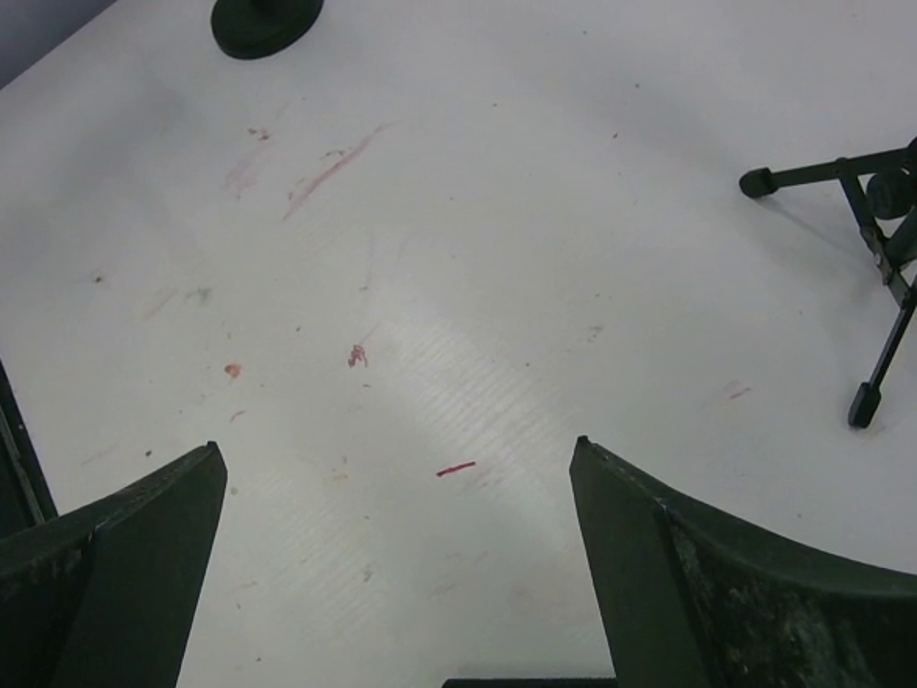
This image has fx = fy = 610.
Operator: Robot, is the small tripod stand seen at (888, 198) under 20 centimetres from your finger tips? Return a boolean.
Robot: false
